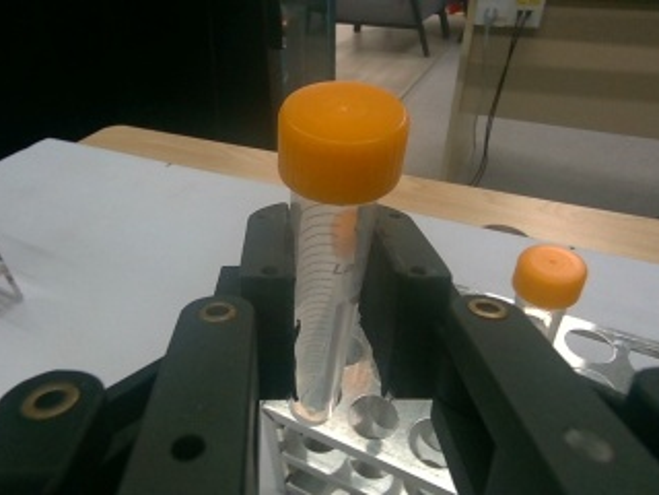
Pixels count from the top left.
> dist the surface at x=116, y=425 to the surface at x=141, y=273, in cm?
30.4 centimetres
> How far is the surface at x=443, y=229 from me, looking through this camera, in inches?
15.1 inches
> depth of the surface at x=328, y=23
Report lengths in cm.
182.0 centimetres
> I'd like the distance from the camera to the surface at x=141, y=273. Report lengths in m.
0.343 metres
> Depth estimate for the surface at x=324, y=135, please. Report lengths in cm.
6.0 centimetres
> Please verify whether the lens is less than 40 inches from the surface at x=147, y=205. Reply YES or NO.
YES
